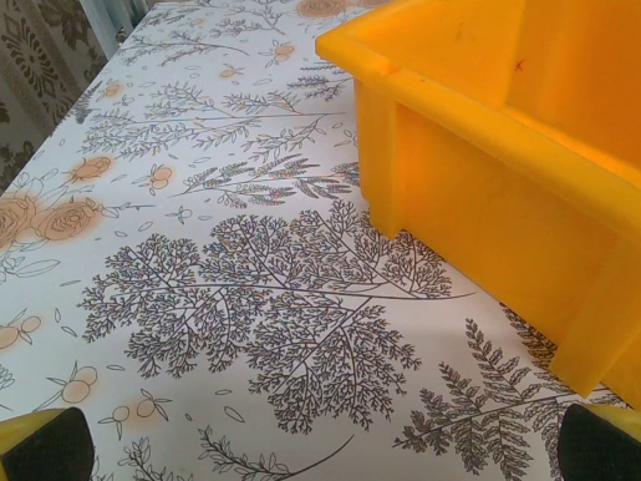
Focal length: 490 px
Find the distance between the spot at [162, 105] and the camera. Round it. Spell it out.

Thirty centimetres

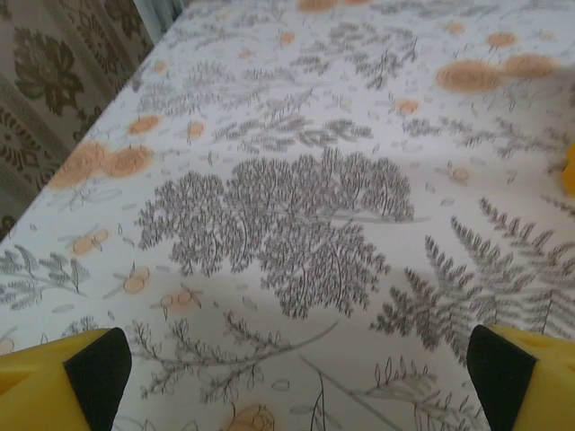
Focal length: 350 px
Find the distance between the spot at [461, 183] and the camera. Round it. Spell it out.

Nineteen centimetres

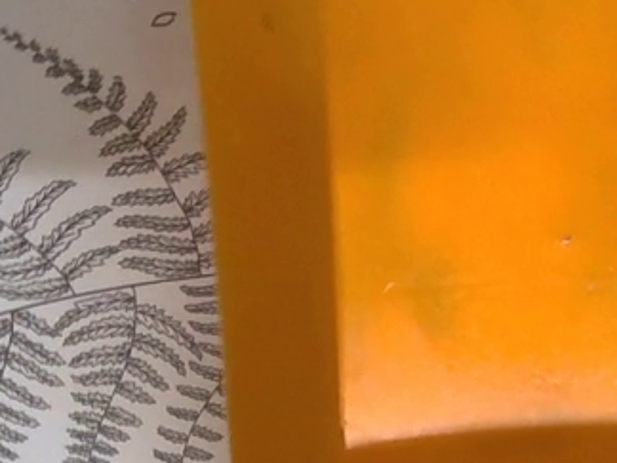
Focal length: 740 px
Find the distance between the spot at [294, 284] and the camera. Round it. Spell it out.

Six centimetres

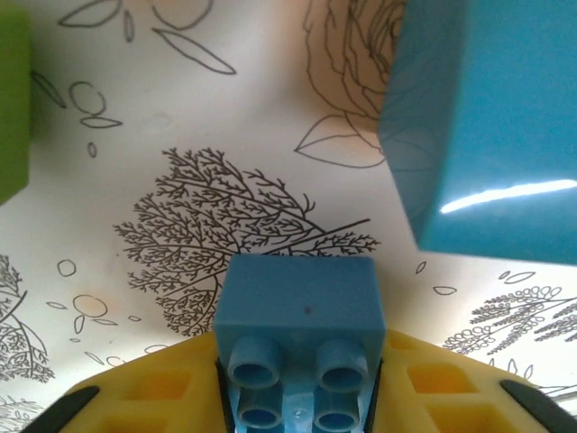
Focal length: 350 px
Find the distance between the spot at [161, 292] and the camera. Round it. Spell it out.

Nine centimetres

